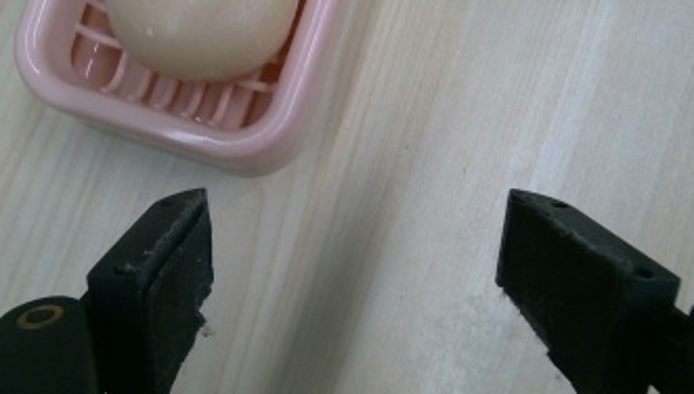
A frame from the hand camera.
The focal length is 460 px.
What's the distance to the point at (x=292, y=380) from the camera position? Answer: roughly 0.153 meters
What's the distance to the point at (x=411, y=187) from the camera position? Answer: roughly 0.159 meters
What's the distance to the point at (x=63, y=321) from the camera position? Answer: roughly 0.061 meters
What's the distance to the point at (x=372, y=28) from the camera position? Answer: roughly 0.160 meters
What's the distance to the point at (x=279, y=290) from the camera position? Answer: roughly 0.154 meters
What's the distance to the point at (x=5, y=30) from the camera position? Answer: roughly 0.153 meters
